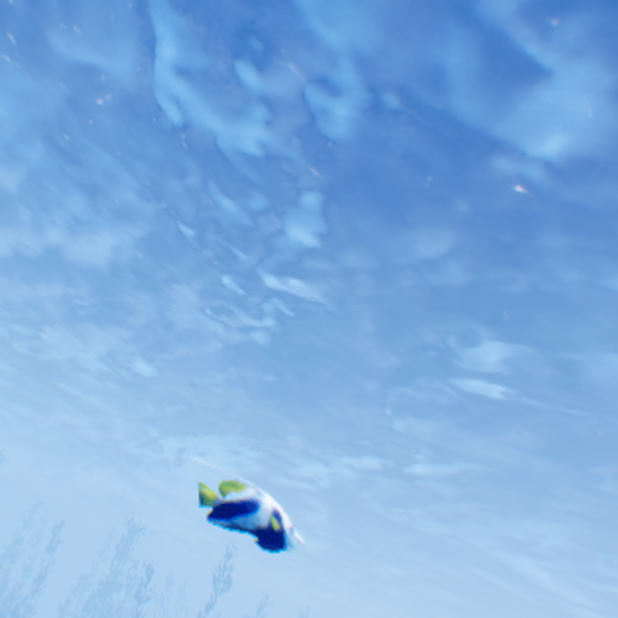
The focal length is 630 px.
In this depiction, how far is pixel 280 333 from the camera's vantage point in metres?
20.1

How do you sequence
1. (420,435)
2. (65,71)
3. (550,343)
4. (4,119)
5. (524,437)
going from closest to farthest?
(65,71) < (4,119) < (550,343) < (524,437) < (420,435)

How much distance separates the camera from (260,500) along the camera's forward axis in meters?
3.88

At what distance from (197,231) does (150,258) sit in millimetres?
2622

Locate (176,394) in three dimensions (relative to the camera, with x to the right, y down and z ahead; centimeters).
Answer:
(-605, 381, 2762)

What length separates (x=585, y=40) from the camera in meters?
9.98

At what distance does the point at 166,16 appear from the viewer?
36.0 feet

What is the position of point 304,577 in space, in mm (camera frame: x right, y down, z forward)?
(-977, 23226, 56682)

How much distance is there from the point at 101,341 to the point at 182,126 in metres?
14.1

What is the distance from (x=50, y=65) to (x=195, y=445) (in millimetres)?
24263

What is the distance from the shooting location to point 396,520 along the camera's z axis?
3338cm

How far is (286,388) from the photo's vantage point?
23579 mm

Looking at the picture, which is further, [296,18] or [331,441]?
[331,441]

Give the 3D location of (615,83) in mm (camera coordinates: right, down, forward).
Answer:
(4436, -3417, 10483)

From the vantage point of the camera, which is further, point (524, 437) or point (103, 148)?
point (524, 437)

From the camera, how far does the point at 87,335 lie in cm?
2484

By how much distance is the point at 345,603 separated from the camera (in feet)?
199

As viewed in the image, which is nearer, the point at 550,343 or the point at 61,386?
the point at 550,343

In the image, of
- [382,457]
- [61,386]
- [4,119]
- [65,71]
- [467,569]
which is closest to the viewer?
[65,71]

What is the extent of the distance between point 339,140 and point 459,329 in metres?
6.76

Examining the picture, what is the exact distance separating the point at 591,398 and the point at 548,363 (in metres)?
1.87

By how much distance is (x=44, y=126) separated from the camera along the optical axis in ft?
47.1

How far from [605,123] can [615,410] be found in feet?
32.4
